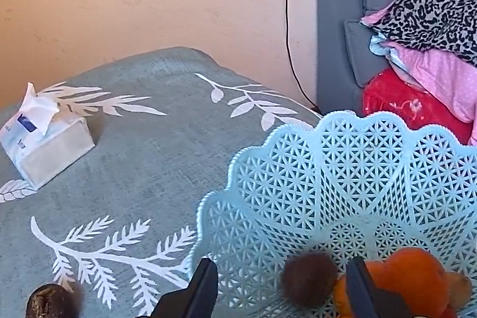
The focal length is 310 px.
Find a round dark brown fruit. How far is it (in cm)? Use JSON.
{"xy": [308, 276], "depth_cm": 17.4}
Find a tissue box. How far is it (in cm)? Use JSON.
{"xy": [38, 155], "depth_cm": 24.9}
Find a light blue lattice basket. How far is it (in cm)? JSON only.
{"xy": [370, 187], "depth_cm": 23.5}
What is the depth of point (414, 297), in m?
0.124
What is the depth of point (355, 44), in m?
1.311
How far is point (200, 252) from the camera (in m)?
0.155
